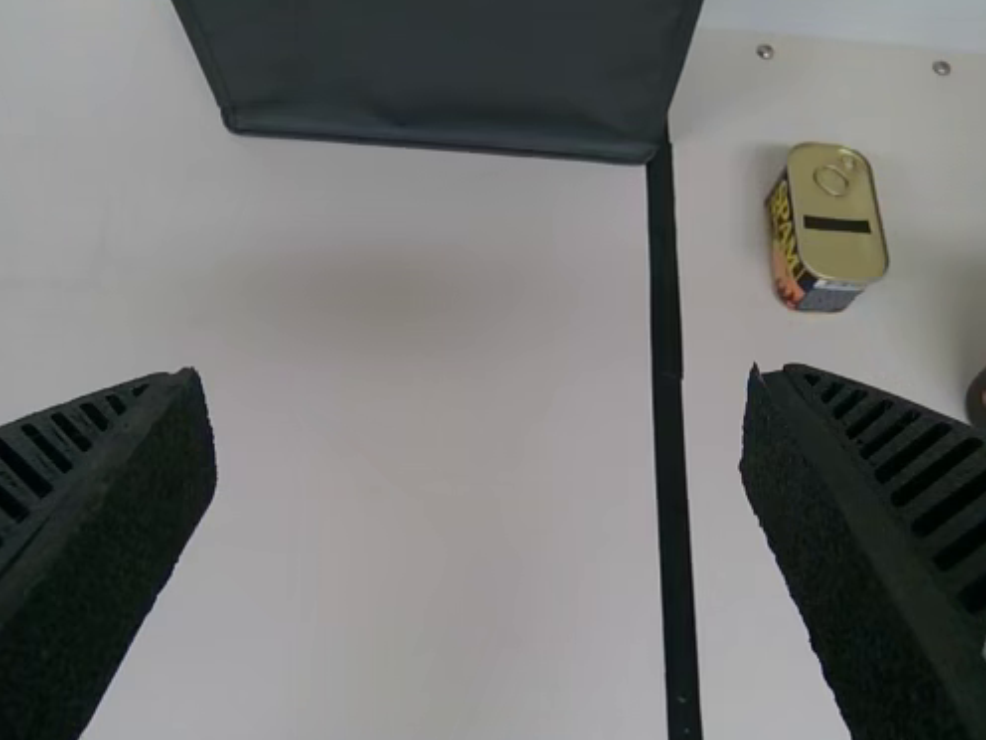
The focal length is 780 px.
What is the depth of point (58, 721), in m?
0.075
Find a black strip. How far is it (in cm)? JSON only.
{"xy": [662, 245], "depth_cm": 51.4}
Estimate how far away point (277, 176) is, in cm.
51.6
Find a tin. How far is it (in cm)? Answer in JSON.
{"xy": [821, 205], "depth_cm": 48.1}
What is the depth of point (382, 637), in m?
0.401
